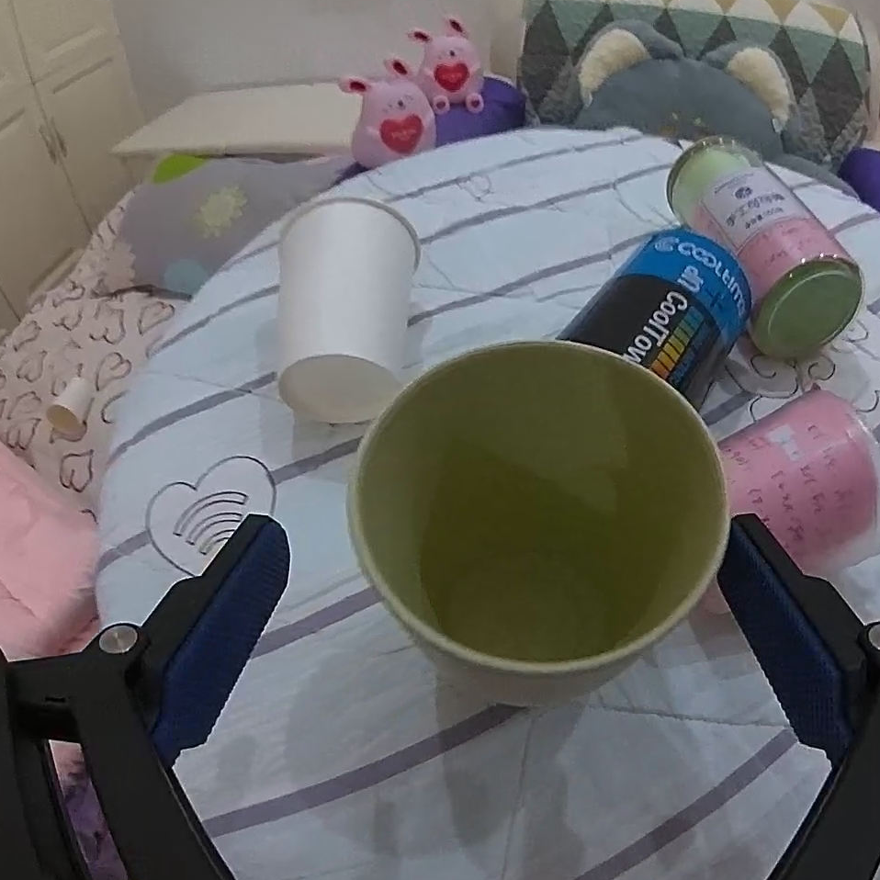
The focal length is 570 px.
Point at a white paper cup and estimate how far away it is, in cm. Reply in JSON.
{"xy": [344, 310], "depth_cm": 22.1}
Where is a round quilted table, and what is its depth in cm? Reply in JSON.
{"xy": [512, 786], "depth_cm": 13.9}
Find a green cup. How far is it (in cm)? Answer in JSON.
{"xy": [539, 522], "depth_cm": 17.5}
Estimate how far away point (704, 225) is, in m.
0.289
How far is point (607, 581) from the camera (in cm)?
17.2
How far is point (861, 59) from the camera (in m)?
0.757
